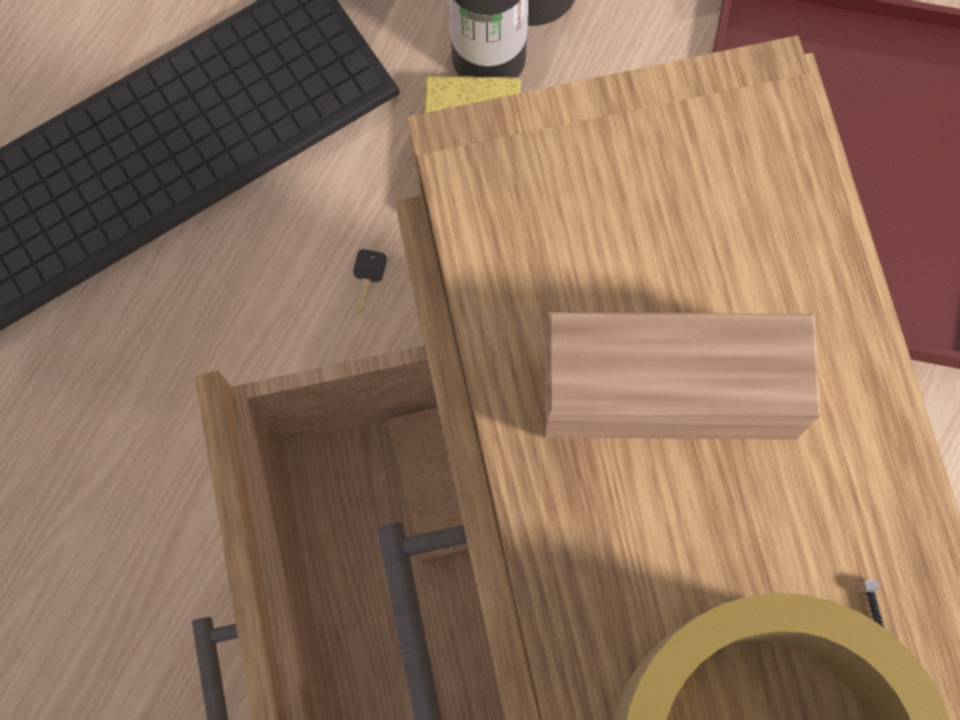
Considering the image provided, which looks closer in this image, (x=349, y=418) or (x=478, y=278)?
(x=478, y=278)

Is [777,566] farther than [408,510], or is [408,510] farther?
[408,510]

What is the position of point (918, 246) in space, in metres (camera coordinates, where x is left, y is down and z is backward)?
(-0.336, -0.087, -1.018)

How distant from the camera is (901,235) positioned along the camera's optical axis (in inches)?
40.19

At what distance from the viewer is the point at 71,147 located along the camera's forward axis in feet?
3.404

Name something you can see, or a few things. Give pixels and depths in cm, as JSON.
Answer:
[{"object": "keyboard", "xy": [176, 141], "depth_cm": 103.7}, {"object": "block", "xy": [680, 375], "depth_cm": 43.1}]

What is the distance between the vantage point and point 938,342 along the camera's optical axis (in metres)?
0.997

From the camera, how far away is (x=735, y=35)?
106.9cm

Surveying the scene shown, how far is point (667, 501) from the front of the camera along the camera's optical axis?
0.458 meters

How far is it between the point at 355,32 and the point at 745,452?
27.43 inches

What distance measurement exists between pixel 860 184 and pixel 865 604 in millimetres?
646

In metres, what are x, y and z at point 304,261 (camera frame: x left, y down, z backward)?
(0.136, -0.076, -1.027)

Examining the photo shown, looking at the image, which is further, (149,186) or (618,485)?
(149,186)

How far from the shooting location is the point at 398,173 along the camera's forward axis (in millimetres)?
1045

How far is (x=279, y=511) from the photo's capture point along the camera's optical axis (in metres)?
0.719

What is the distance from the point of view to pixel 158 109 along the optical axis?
104.5 centimetres

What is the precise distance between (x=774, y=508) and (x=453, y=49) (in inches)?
26.05

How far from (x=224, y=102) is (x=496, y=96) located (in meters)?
0.216
